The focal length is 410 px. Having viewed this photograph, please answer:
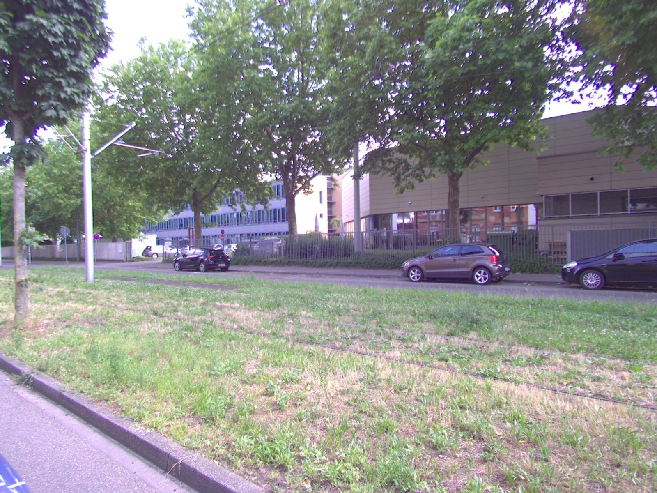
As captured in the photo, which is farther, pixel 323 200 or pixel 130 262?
pixel 323 200

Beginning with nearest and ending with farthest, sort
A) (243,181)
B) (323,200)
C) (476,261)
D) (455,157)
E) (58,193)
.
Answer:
1. (476,261)
2. (455,157)
3. (243,181)
4. (58,193)
5. (323,200)

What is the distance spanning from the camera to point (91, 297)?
11.4m

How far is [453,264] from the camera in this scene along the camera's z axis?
14927mm

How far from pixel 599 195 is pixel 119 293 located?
2350 cm

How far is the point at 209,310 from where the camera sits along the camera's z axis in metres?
8.79

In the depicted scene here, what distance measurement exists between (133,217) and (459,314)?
4678cm

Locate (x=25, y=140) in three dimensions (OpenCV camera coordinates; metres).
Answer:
(-5.32, -1.80, 6.93)

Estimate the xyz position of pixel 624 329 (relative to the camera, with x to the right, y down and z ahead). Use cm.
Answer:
(429, 117, 620)

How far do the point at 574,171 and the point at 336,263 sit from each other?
12300 millimetres

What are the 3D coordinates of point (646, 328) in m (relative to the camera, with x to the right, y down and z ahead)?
(4.85, 1.22, 6.54)

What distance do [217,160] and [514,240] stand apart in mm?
19200

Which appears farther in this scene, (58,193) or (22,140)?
(58,193)

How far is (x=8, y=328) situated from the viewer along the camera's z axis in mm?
6542

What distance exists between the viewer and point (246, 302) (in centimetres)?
974

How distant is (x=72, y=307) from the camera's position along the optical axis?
9476mm

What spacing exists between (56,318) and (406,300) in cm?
758

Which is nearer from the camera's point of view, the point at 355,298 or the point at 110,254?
the point at 355,298

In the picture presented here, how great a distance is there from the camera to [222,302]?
9752mm

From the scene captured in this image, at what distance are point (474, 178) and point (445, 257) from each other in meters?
13.1

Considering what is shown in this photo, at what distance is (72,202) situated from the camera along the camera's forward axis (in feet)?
127

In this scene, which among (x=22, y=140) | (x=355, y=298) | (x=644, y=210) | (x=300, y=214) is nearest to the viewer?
(x=22, y=140)

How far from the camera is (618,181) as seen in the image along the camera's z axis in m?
18.3
